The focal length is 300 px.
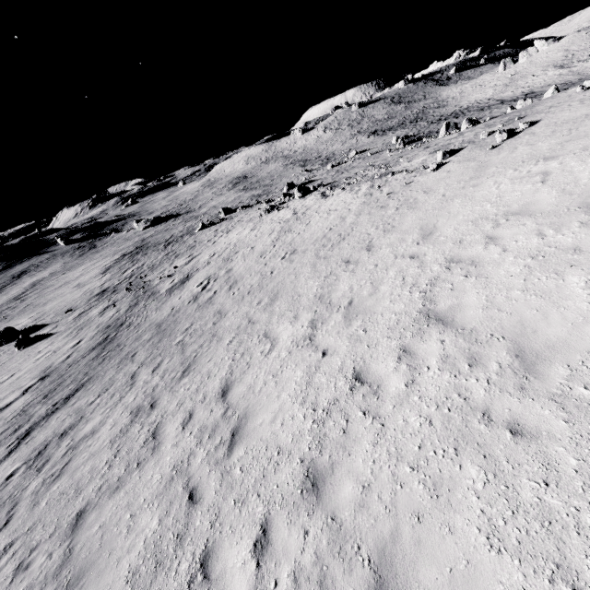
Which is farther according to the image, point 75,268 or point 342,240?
point 75,268

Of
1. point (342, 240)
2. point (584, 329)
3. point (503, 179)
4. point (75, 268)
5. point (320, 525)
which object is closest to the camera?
point (320, 525)

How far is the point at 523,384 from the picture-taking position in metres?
4.57

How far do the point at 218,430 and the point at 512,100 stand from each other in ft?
209

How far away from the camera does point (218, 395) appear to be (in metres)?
8.25

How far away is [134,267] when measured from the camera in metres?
34.5

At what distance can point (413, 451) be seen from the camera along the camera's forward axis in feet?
15.2

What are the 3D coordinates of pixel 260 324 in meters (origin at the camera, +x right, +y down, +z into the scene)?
(-1.24, 1.04, 10.55)

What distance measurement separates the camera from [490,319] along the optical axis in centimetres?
580

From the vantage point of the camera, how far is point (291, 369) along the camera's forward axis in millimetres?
7695

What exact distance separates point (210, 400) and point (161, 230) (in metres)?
56.1

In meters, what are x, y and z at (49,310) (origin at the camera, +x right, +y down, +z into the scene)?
(-25.67, 1.59, 30.83)

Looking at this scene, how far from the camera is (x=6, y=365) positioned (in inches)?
757

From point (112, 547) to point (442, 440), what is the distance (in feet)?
21.7

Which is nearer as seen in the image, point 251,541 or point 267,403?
point 251,541

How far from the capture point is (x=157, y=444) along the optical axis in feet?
25.2

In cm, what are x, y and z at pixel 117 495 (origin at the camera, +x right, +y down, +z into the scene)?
(-411, 465, 684)

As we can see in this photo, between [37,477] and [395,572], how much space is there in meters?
10.3

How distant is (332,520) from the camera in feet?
14.6

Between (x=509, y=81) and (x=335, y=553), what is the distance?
87.5 meters

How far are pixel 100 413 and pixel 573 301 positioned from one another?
13.3 m

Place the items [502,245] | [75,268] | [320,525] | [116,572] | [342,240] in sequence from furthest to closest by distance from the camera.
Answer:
[75,268] > [342,240] > [502,245] > [116,572] > [320,525]

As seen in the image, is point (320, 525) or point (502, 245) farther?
point (502, 245)
